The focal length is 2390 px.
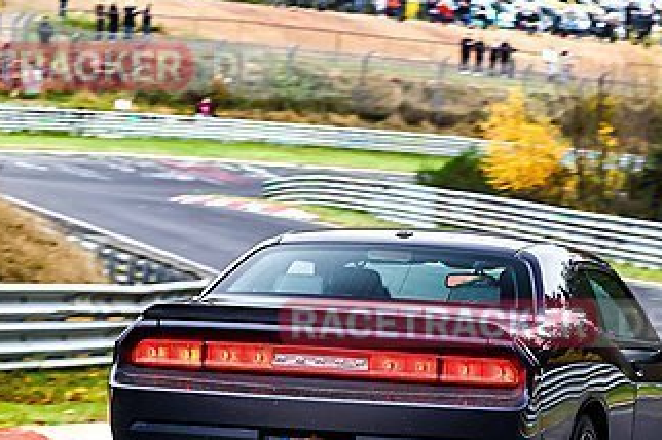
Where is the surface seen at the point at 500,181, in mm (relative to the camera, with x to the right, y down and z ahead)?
(3581, -800, 50450)

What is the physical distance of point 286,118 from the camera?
261 ft

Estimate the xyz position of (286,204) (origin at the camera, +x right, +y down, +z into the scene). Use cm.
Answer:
(-100, -35, 5471)

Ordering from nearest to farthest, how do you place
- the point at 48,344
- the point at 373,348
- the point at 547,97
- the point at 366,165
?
the point at 373,348, the point at 48,344, the point at 547,97, the point at 366,165

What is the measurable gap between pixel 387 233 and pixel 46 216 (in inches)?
799

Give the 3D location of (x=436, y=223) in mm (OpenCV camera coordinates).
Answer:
(2200, 66, 49729)

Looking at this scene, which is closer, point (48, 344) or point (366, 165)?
point (48, 344)

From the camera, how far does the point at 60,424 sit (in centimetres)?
1779

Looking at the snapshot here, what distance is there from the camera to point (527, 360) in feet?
32.8

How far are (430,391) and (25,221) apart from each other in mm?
16554

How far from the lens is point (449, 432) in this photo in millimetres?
9888

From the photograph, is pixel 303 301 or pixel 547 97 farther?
pixel 547 97

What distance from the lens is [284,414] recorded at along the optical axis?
32.9ft

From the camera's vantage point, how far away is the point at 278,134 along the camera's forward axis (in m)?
75.0

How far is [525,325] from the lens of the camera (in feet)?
34.1

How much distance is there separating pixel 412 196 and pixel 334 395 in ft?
136

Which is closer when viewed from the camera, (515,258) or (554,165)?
(515,258)

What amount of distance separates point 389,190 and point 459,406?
138ft

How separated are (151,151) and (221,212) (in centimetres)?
1972

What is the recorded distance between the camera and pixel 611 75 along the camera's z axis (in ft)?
168

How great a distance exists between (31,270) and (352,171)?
36038mm

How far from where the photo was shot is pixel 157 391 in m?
10.3

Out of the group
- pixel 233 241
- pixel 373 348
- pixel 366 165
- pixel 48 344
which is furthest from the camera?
pixel 366 165
